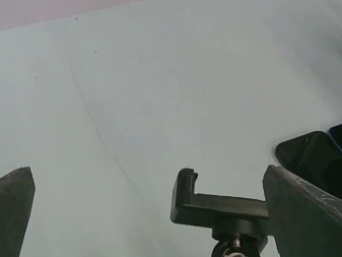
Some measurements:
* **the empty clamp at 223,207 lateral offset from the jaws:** Right: 1.6 inches
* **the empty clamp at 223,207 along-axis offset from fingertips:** 0.7 inches
